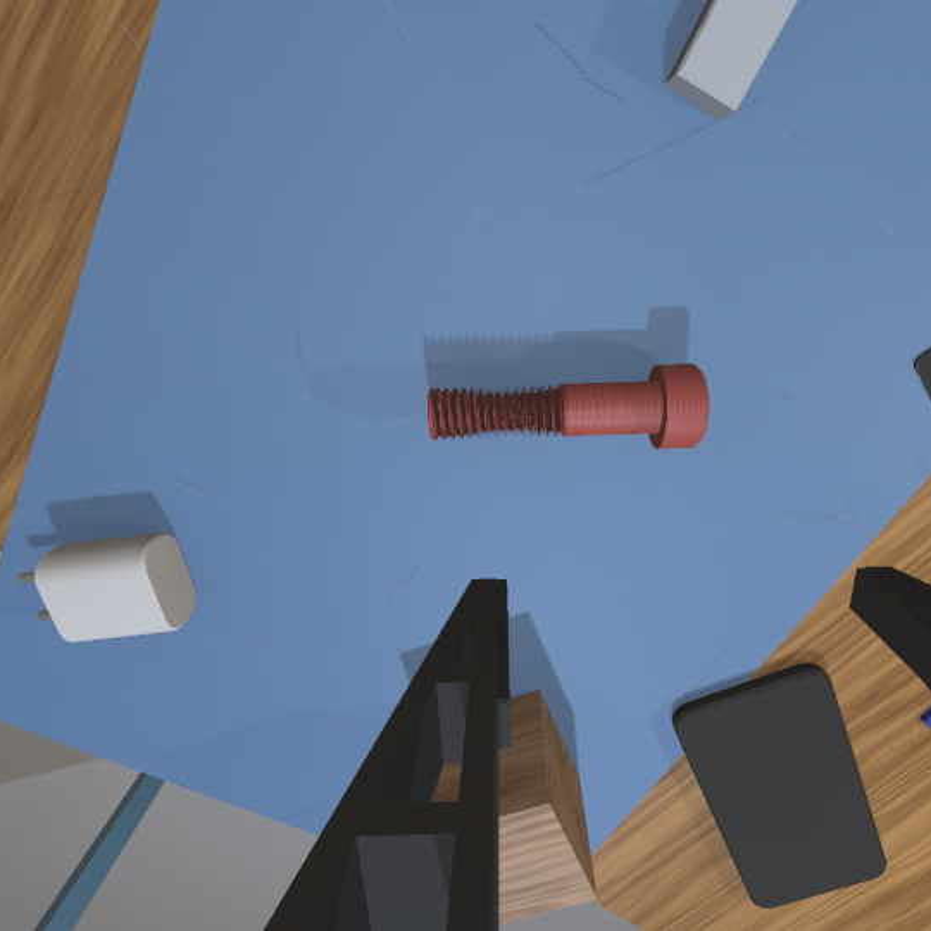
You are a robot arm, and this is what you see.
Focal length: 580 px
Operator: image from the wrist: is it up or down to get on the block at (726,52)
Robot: up
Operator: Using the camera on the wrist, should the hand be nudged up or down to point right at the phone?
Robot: down
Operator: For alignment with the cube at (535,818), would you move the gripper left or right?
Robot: left
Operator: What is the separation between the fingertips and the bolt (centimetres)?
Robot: 11.2 centimetres
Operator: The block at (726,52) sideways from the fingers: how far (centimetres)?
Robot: 3.7 centimetres to the right
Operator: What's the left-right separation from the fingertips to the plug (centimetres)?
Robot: 18.4 centimetres to the left
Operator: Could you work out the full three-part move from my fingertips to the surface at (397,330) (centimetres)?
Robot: 7.0 centimetres to the left; 3.0 centimetres up; 13.6 centimetres forward
